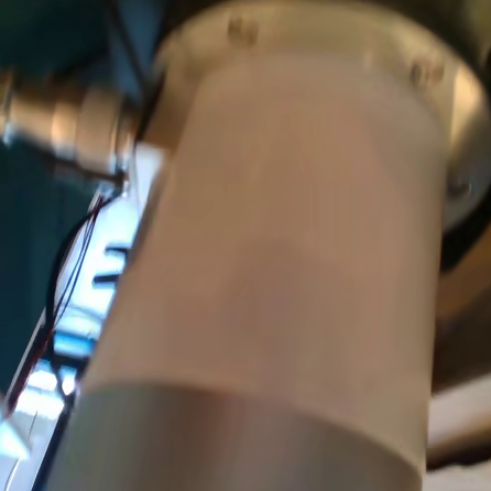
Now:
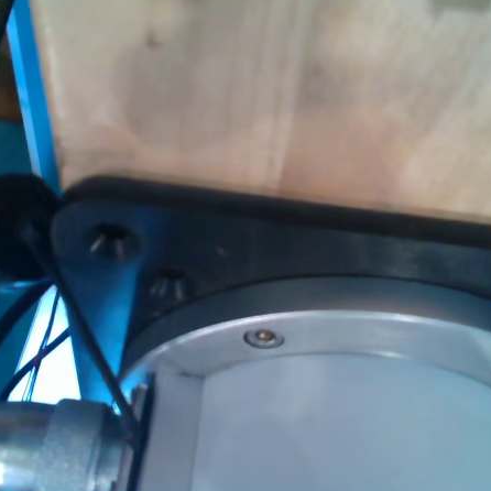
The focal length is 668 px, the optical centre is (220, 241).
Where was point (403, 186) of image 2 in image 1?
out of view
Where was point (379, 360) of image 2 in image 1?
[322, 59]
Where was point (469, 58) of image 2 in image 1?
out of view
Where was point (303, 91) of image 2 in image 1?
out of view
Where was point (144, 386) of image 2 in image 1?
[156, 82]
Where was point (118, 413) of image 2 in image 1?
[138, 101]
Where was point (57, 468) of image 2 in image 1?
[92, 129]
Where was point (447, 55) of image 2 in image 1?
out of view
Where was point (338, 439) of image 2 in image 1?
[280, 100]
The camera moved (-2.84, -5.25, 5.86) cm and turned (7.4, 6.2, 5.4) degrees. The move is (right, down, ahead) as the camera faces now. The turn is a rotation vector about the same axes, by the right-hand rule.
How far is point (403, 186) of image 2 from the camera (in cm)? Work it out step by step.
In image 1: out of view, so can't triangulate
Estimated depth ≈ 12.0 cm
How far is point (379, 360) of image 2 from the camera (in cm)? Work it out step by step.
In image 1: (322, 59)
Lens distortion: small
Without the rotation = (322, 59) rotated by (-7.4, -6.2, -5.4) degrees = (234, 145)
Disparity in y = 145 − 360 = -215 px
Pixels from centre = 145 − 241 = -96 px
Depth = (focal length × move down − pixels from centre × move ahead) ÷ disparity = (668 × (-5.25) − (-96) × 5.86) ÷ (-215) = (-3507 − (-562.56)) ÷ (-215) = -2944.44 ÷ (-215) = 13.7 cm
